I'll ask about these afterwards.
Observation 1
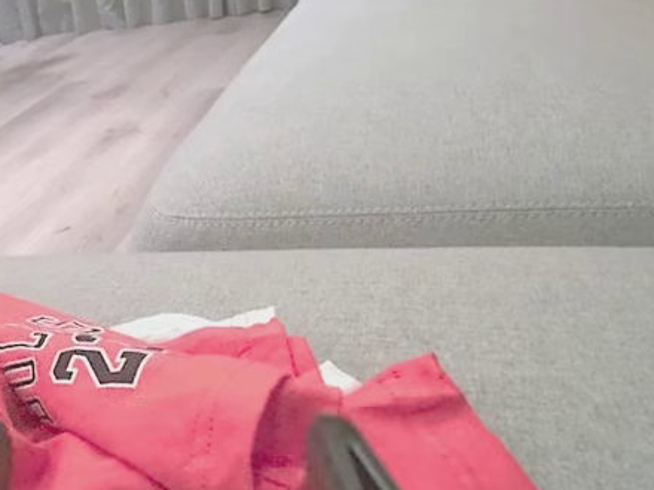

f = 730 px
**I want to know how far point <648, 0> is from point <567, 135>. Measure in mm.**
The distance is about 495 millimetres.

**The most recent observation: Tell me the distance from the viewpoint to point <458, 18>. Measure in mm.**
961 millimetres or so.

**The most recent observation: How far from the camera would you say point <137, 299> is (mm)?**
I'd estimate 341 millimetres.

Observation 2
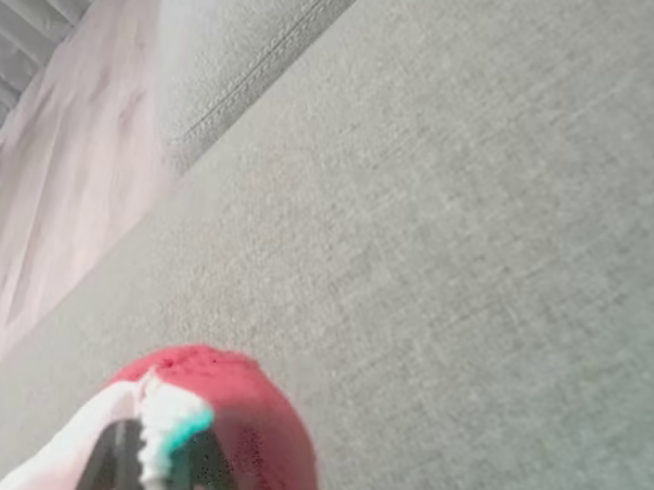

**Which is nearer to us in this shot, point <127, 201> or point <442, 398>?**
Closer: point <442, 398>

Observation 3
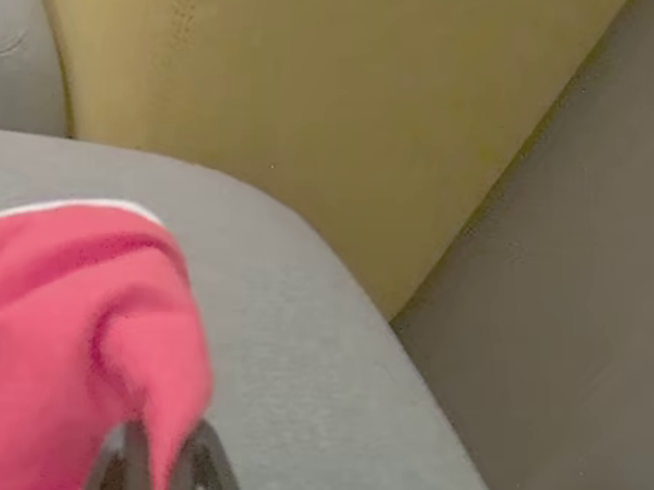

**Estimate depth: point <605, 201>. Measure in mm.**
It's 543 millimetres away.

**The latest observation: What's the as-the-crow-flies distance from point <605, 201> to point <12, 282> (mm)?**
It's about 487 millimetres.

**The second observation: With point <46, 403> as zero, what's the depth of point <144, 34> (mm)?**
By about 2064 millimetres.

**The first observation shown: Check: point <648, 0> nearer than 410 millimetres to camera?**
no

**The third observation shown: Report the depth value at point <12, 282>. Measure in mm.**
About 114 millimetres.

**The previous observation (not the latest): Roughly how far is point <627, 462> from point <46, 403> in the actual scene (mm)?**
Roughly 236 millimetres.

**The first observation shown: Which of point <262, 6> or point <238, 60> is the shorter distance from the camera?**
Pretty sure it's point <238, 60>.

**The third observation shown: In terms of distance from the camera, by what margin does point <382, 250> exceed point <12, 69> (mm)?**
My estimate is 136 millimetres.

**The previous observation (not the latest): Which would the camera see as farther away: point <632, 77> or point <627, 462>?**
Probably point <632, 77>.

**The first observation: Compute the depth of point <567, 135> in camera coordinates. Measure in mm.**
Its depth is about 596 millimetres.

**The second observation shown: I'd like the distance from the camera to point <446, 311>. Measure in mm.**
Around 163 millimetres.

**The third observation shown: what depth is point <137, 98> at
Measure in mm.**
Approximately 458 millimetres.

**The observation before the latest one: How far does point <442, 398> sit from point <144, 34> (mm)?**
They're about 2381 millimetres apart.

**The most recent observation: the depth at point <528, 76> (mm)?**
Point <528, 76> sits about 531 millimetres away.

